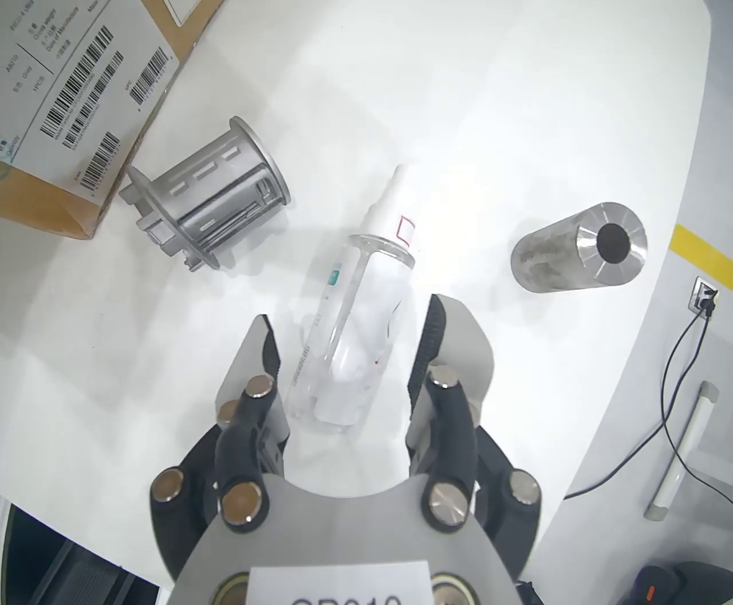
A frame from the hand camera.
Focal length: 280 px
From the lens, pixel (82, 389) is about 0.167 metres away.
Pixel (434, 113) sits 0.174 metres from the camera.
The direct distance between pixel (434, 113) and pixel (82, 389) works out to 0.284 metres.
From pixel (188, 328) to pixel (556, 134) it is 0.274 metres.
